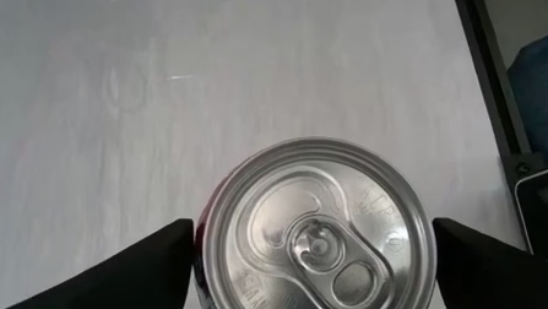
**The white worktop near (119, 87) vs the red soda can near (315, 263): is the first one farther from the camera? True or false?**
true

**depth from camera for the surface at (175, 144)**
23 centimetres

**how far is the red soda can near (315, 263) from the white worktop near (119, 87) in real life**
20 centimetres

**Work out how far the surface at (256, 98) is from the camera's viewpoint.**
24 centimetres

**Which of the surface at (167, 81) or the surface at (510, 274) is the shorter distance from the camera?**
the surface at (510, 274)

